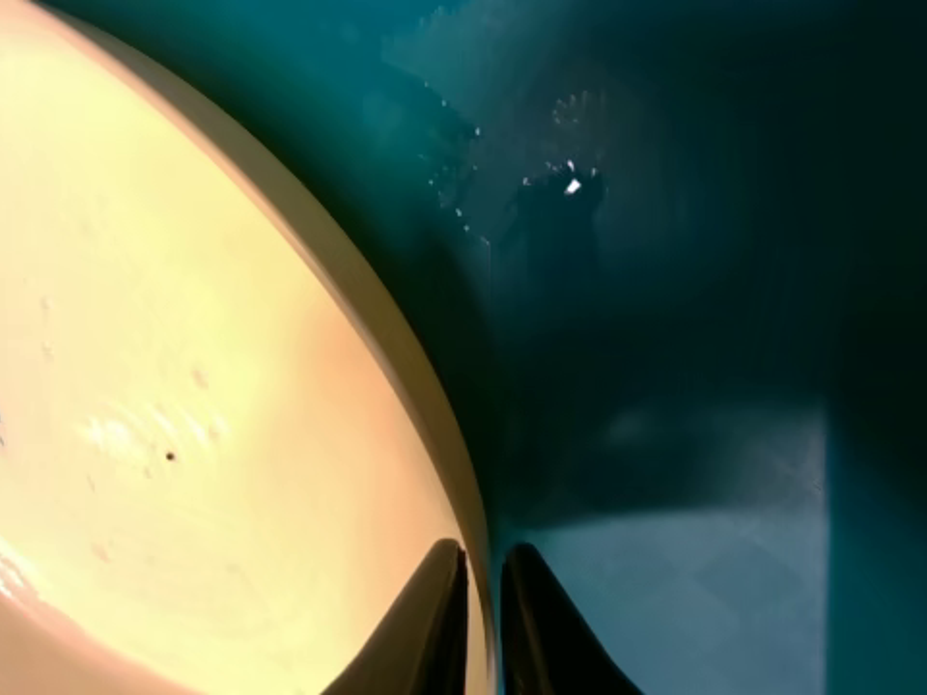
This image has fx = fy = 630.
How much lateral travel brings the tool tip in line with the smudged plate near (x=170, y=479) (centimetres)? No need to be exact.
left by 6cm
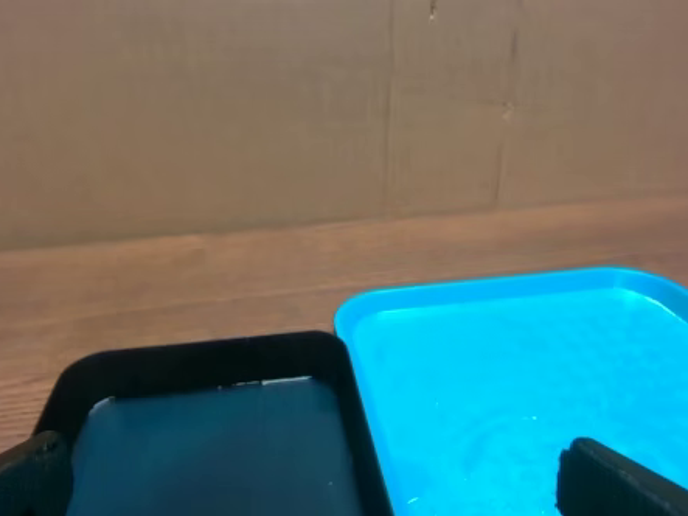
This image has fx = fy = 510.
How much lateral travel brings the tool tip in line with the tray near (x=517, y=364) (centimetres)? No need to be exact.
right by 15cm
